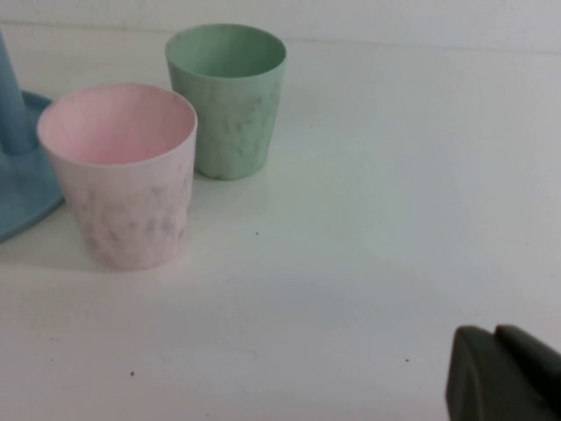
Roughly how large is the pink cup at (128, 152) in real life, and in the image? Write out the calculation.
True span ≈ 10.5 cm
Edges: (100, 86), (173, 256)
Span in pixels = √((173 - 100)² + (256 - 86)²) = 185 px
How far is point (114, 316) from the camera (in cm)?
29.1
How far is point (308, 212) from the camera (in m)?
0.366
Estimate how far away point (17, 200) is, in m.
0.347
